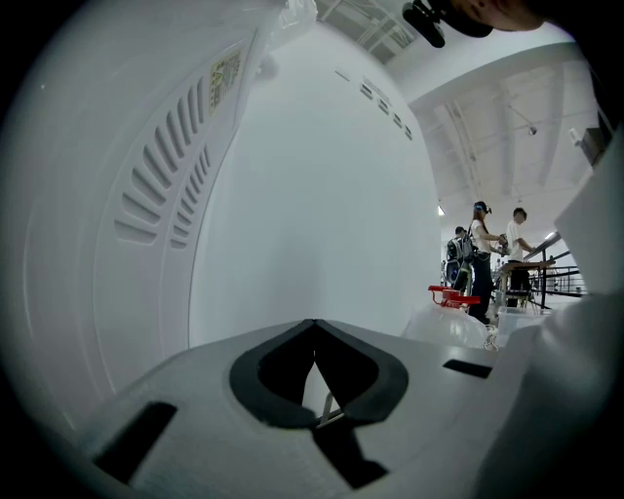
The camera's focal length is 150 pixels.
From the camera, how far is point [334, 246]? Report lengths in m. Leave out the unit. 0.332
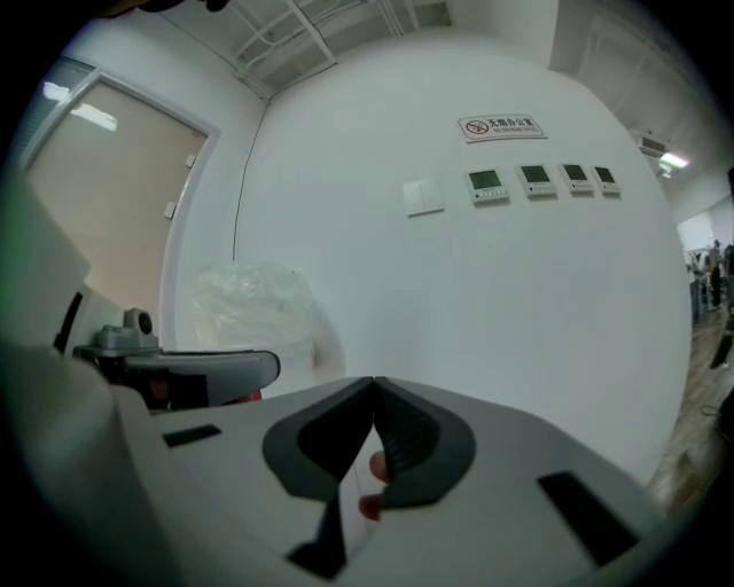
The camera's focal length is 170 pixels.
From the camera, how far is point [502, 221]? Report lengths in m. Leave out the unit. 0.301
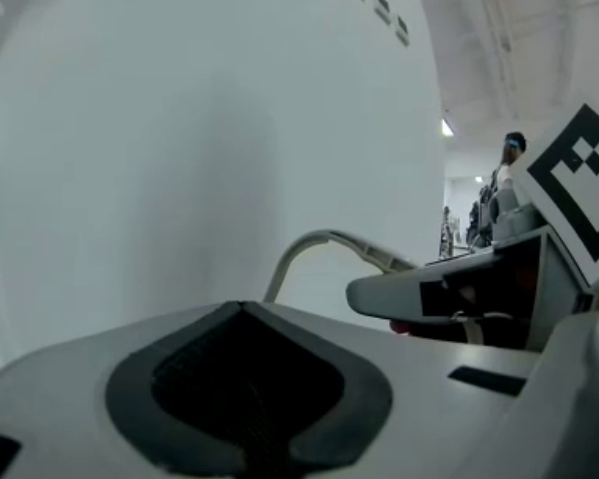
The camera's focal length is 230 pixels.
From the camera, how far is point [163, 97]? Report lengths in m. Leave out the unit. 0.194
